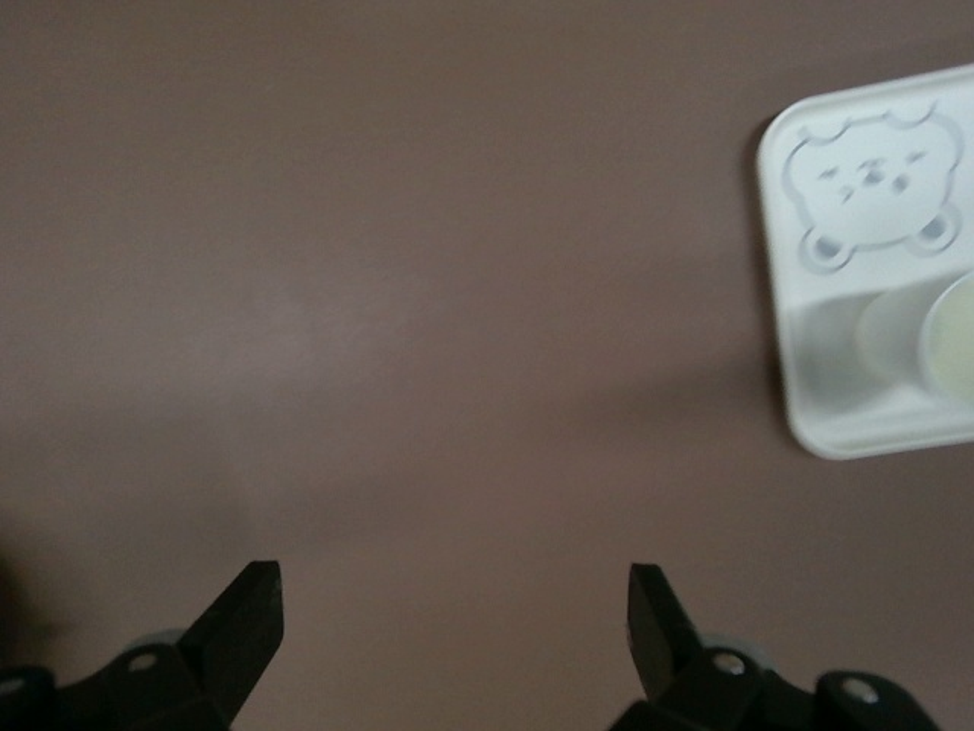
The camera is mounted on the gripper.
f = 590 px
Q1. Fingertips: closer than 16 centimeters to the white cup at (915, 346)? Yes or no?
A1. No.

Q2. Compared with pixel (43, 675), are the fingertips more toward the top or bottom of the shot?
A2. Top.

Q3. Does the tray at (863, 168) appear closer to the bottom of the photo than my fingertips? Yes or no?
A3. No.

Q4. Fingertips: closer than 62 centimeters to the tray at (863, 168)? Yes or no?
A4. Yes.

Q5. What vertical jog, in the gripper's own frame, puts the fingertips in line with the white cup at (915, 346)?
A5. 6.2 centimeters up.

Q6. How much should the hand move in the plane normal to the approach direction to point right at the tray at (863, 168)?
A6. 23.7 centimeters right, then 16.9 centimeters up.

